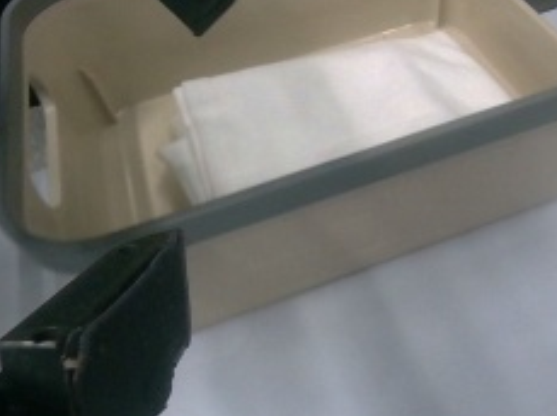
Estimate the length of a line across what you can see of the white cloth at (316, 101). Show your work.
Real span ≈ 17.9 cm
Edge pixels: (161, 153), (464, 52)
Span in pixels = √((464 − 161)² + (153 − 52)²) = 319 px
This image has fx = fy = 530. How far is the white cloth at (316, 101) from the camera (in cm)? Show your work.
Distance from the camera = focal length × real span / span in pixels = 530 × 17.9 / 319 = 29.7 cm
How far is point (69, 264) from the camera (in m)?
0.174
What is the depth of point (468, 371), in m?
0.225
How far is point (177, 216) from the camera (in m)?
0.174
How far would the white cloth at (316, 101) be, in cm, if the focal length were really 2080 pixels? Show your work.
Distance from the camera = focal length × real span / span in pixels = 2080 × 17.9 / 319 = 116.7 cm
